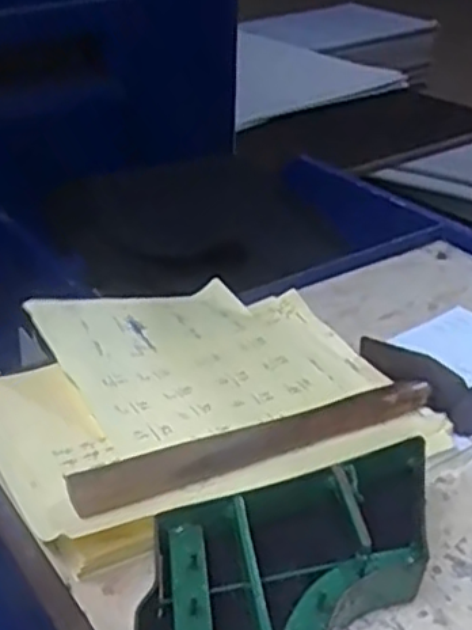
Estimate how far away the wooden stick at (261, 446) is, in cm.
44.1
